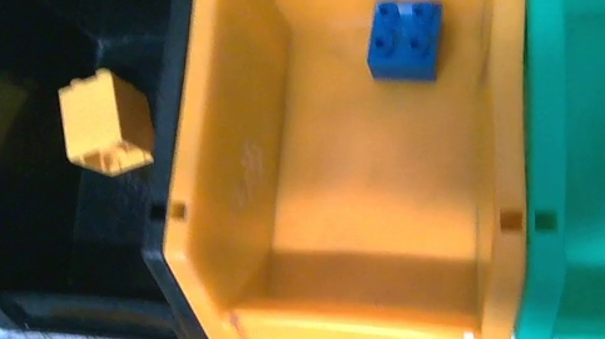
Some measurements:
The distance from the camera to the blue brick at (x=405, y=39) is 0.223 m.
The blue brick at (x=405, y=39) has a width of 0.031 m.
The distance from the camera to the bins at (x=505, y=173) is 0.151 m.
